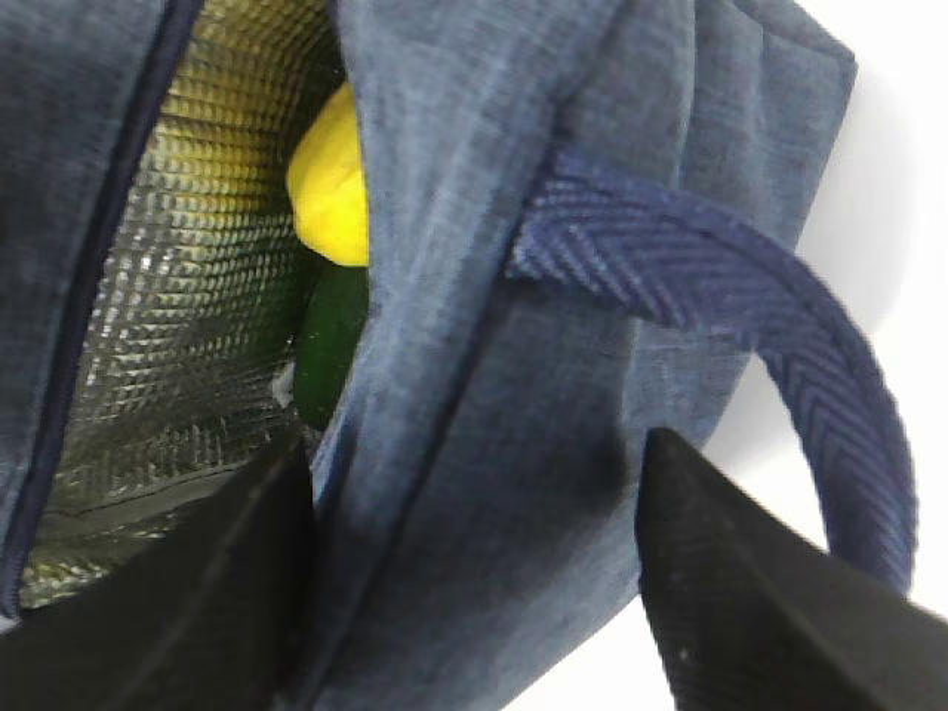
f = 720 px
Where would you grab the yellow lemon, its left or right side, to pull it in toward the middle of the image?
Right.

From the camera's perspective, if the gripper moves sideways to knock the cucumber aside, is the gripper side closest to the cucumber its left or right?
Left.

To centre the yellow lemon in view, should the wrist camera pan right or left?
Left.

